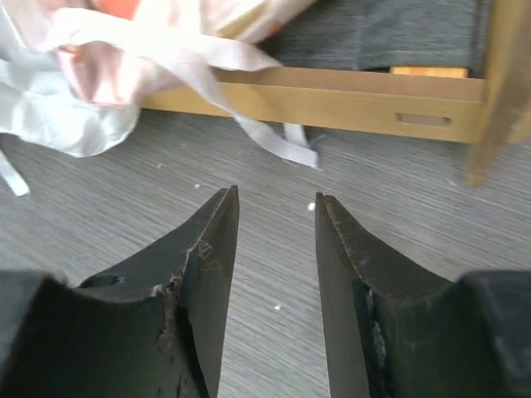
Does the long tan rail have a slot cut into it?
Yes, near its right end.
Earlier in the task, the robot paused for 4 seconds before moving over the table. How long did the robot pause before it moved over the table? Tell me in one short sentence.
It paused for 4 seconds.
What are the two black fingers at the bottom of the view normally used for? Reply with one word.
Gripping
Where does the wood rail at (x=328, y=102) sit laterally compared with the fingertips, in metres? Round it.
0.02 right
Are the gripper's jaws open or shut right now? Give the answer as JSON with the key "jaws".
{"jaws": "open"}
